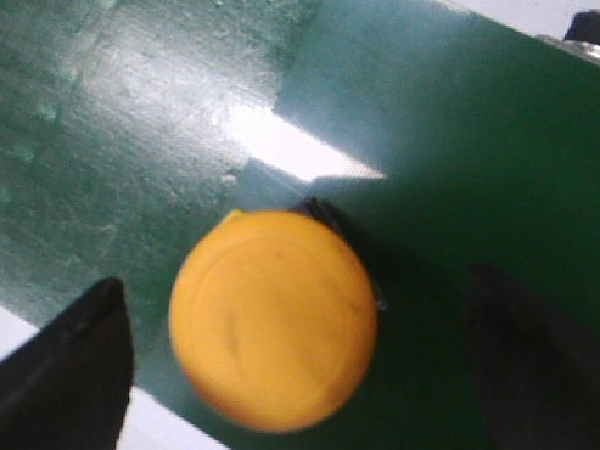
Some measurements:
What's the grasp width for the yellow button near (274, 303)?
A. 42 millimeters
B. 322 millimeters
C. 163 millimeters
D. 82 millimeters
A
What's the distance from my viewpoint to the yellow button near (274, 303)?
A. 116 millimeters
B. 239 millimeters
A
